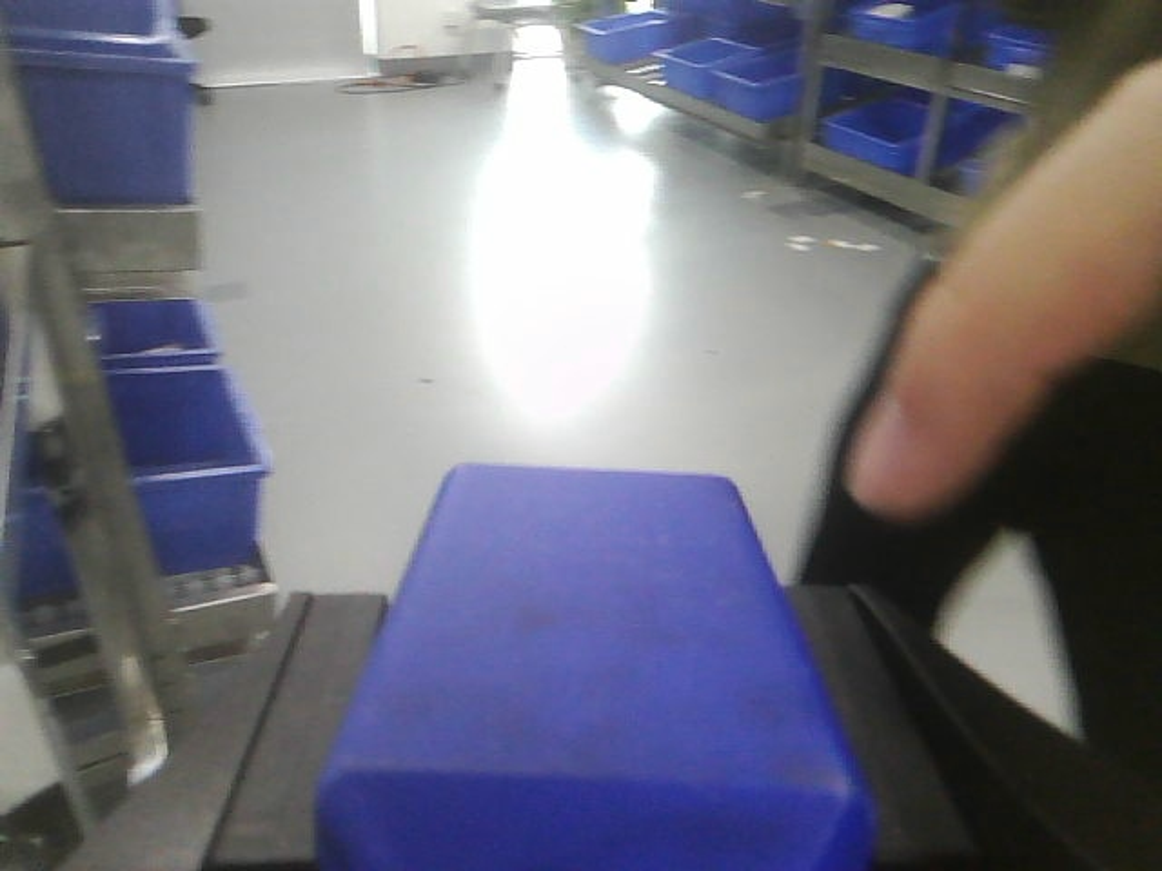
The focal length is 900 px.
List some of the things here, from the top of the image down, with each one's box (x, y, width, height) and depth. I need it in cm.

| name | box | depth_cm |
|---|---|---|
| blue plastic bin | [13, 38, 183, 167] | 94.6 |
| blue plastic bin | [316, 466, 557, 405] | 8.2 |

